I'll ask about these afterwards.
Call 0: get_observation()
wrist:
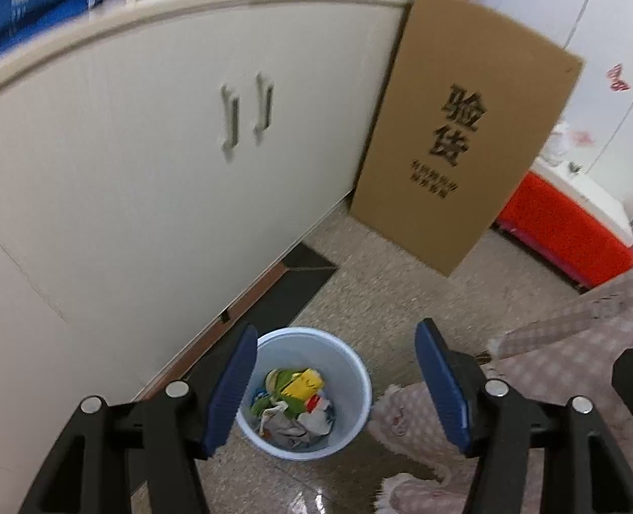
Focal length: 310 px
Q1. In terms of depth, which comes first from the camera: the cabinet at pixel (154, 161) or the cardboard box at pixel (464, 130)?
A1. cabinet

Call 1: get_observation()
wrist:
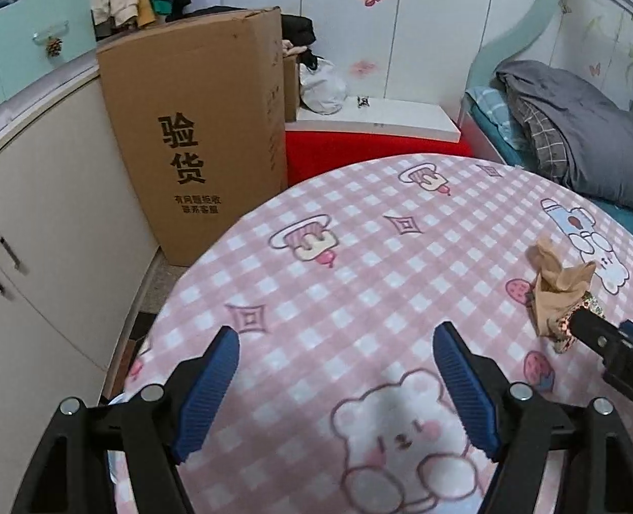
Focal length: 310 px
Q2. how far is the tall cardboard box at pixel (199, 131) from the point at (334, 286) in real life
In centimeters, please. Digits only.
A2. 66.8

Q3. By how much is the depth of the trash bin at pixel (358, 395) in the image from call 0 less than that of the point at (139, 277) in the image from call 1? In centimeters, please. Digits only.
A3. 41.2

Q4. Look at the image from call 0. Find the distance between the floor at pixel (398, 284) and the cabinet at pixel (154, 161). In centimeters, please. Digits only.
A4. 81.5

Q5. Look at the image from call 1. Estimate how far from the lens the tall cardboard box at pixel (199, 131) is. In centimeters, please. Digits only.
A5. 69.9

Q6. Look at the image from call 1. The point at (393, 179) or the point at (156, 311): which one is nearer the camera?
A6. point at (393, 179)

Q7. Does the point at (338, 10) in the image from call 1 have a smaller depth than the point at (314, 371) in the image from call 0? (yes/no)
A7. No

